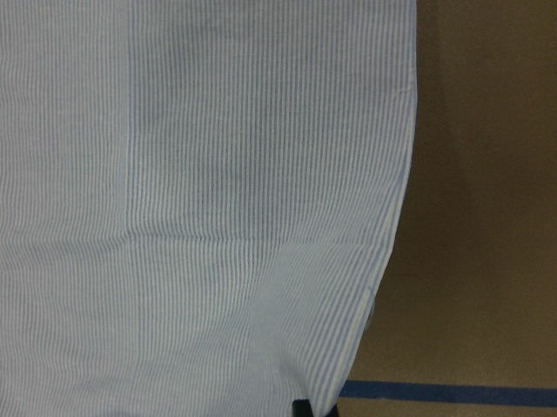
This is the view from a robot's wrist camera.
- Camera-to-point at (239, 102) range? No need to be exact.
- Approx. 22 centimetres.
- Camera-to-point at (346, 366) range? No need to be exact.
- Approx. 15 centimetres.
- Camera-to-point at (499, 250) range? No need to be exact.
- Approx. 20 centimetres.
- Camera-to-point at (308, 248) range? No need to be exact.
- Approx. 21 centimetres.
